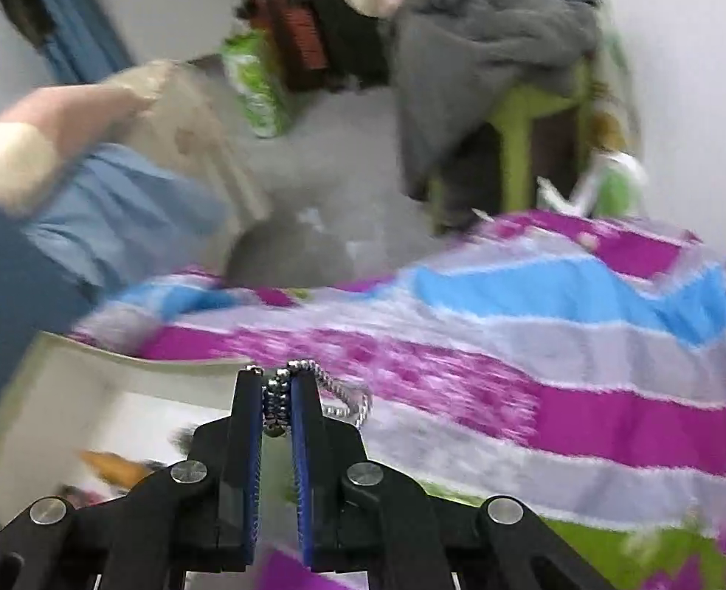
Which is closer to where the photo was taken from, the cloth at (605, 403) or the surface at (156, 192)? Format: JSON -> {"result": "cloth at (605, 403)"}
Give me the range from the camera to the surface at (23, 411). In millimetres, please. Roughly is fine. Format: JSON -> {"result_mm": 325}
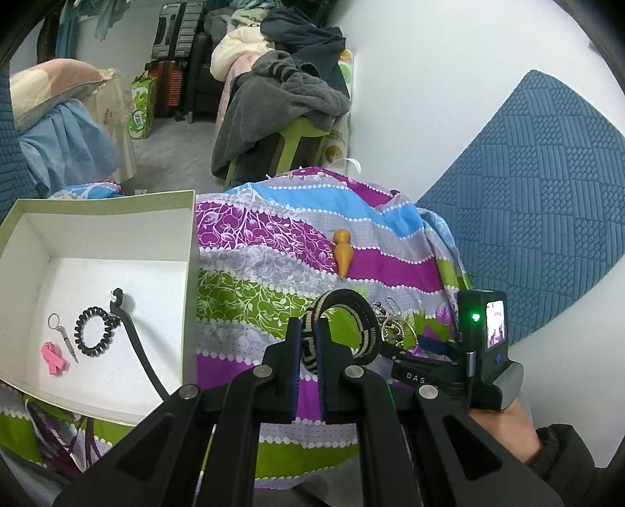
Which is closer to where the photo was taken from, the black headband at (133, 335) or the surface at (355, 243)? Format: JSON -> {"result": "black headband at (133, 335)"}
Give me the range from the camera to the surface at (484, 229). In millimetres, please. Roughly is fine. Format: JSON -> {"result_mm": 339}
